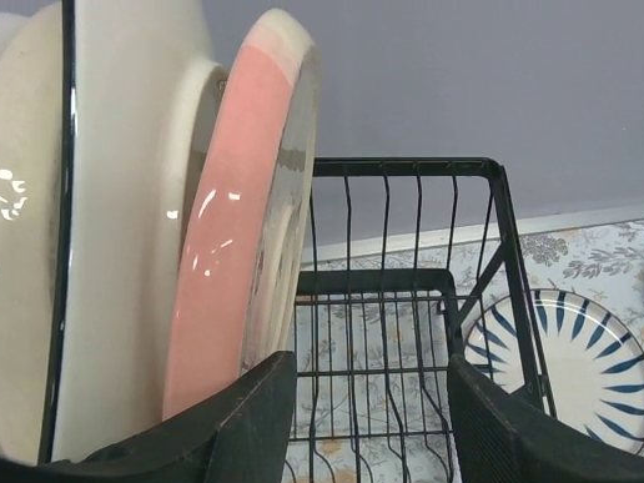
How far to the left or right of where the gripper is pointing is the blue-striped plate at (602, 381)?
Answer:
9.5 inches to the right
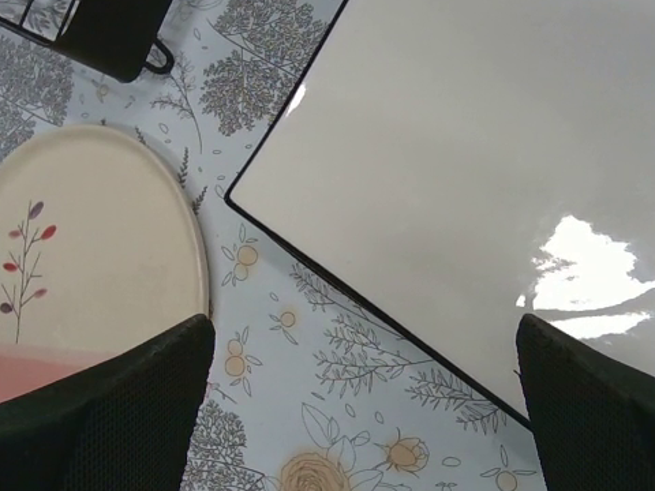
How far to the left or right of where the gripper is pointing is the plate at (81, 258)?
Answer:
6.9 inches to the left
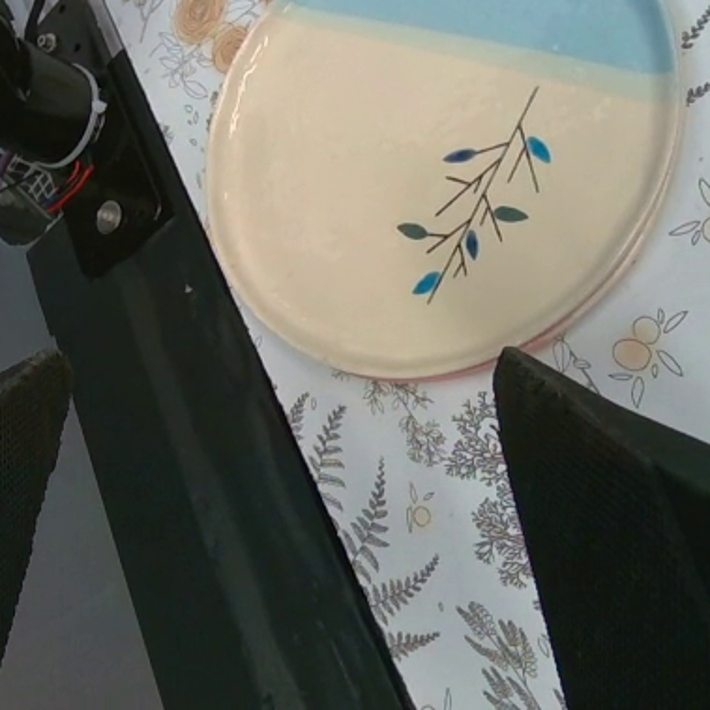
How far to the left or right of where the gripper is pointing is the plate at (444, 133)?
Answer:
2.6 inches to the right
